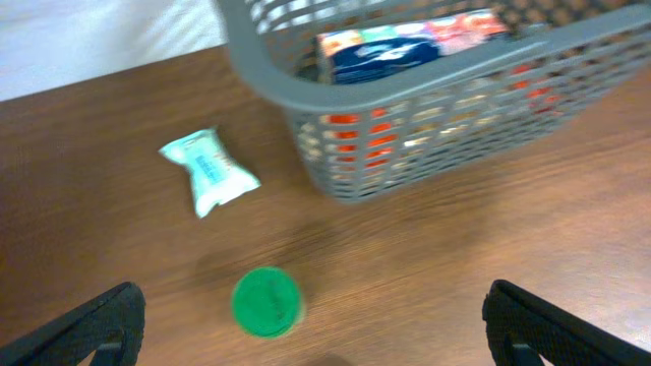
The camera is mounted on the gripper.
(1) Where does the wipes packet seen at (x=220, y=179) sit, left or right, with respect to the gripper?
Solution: Left
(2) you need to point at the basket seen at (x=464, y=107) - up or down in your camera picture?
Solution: Up
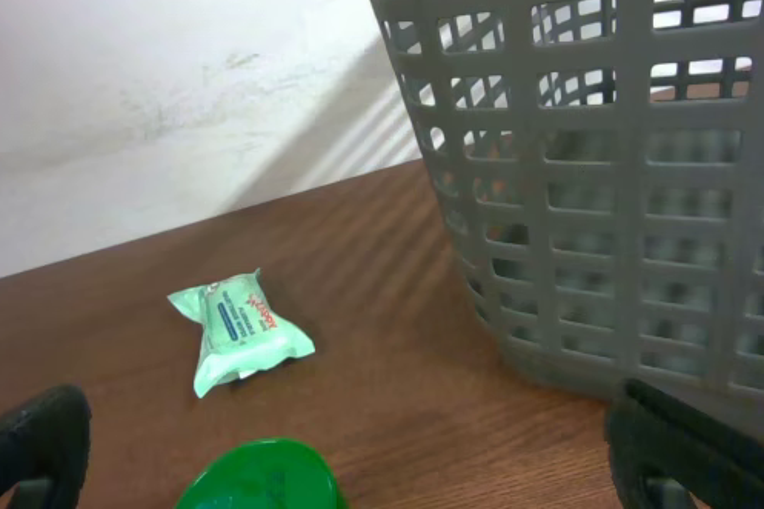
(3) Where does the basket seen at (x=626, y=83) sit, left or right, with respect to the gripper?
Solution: Right
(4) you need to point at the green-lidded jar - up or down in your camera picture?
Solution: Down
